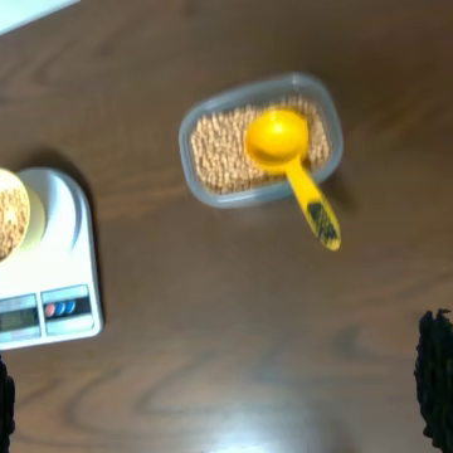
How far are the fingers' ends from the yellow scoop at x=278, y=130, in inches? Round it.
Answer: 14
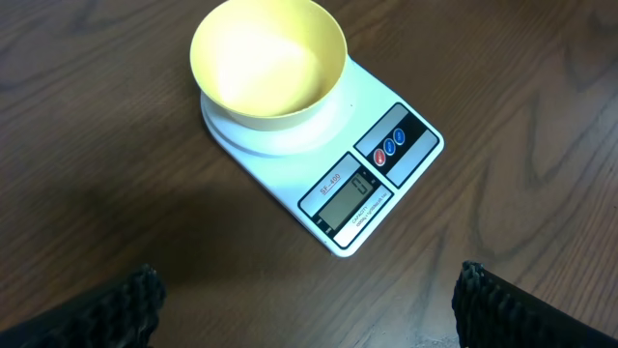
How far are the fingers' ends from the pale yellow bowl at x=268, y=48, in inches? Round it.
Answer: 10
